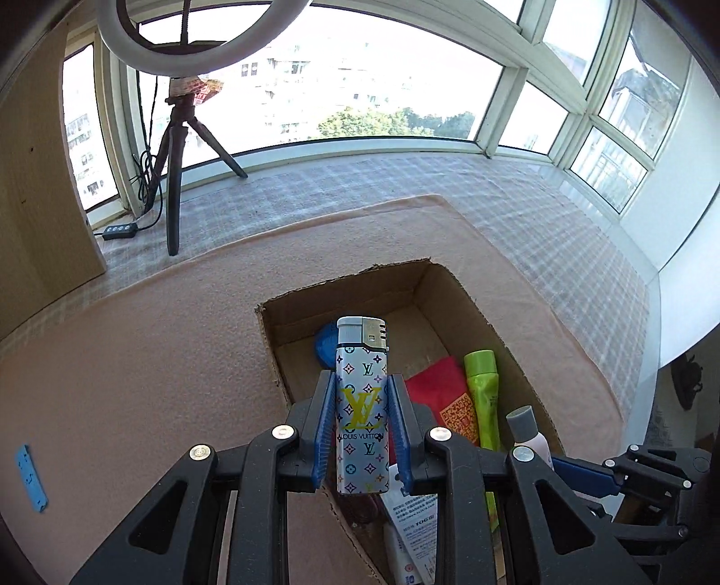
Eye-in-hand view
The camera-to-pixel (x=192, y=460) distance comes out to 6.2 centimetres.
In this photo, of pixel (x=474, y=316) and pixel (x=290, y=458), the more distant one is pixel (x=474, y=316).
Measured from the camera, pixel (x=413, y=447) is 7.6 centimetres away.
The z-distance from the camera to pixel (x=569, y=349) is 30.7 centimetres.
